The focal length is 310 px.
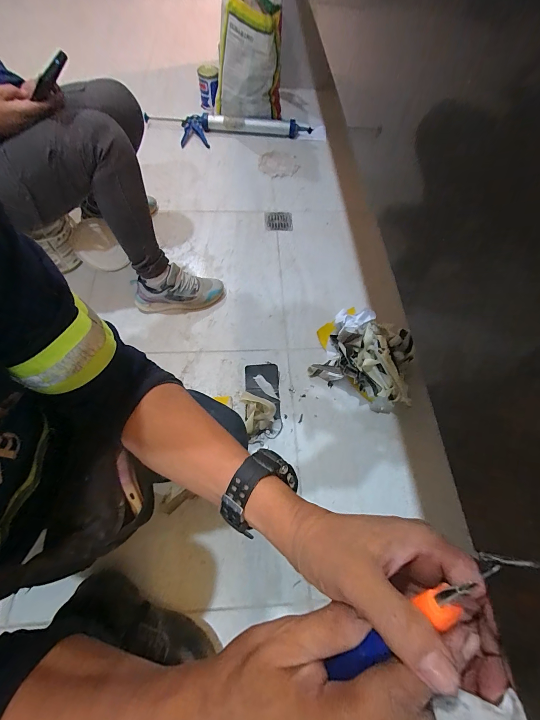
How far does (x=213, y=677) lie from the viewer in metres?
0.195

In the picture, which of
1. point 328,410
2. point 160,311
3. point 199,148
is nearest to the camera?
point 328,410

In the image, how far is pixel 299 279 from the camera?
1089 mm

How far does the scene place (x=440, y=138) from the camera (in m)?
1.028

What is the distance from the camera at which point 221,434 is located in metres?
0.308

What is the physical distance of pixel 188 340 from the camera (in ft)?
3.043

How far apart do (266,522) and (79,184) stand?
2.657ft

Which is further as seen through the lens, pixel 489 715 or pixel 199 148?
pixel 199 148

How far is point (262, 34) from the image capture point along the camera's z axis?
105.7 cm

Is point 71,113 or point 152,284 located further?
point 152,284

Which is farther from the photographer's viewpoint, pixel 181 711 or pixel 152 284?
pixel 152 284

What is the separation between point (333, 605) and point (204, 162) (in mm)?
1530

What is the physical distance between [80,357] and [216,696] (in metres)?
0.254

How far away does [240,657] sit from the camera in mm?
194

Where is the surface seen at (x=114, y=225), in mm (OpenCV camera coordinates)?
(-379, -327, 766)

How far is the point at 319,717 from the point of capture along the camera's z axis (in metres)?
0.158

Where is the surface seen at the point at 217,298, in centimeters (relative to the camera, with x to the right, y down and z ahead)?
(-16.3, -19.3, 98.0)

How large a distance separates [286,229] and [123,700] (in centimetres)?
121.1

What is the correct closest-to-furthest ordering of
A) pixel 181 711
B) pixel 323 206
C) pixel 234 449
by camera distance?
pixel 181 711
pixel 234 449
pixel 323 206

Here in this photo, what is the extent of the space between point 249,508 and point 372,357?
610mm

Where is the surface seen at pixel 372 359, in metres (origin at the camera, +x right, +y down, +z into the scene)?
(0.255, -0.001, 0.779)

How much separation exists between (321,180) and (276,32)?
0.499 m

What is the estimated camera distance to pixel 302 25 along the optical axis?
1399mm
